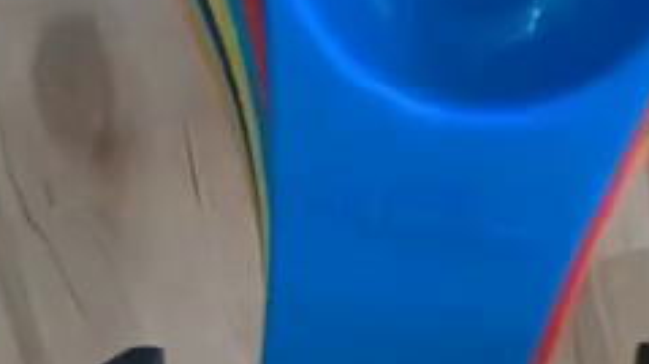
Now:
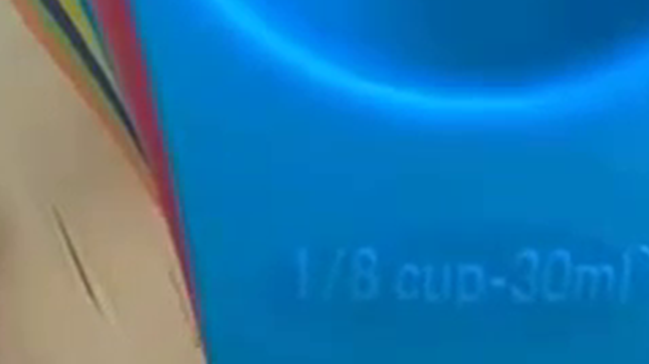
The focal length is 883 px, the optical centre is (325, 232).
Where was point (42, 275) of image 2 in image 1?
[163, 171]
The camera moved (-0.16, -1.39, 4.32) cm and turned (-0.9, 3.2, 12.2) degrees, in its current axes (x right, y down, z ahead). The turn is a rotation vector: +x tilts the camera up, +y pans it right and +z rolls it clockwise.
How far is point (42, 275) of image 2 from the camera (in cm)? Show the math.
Same point in image 1: (163, 171)
Lens distortion: small
Corrected for the turn = (163, 171) rotated by (0.9, -3.2, -12.2) degrees = (101, 198)
Disparity in y = 198 − 275 = -77 px
Pixels from centre = 198 − 232 = -34 px
Depth = (focal length × move down − pixels from centre × move ahead) ÷ disparity = (883 × (-1.39) − (-34) × 4.32) ÷ (-77) = (-1227.37 − (-146.88)) ÷ (-77) = -1080.49 ÷ (-77) = 14.0 cm
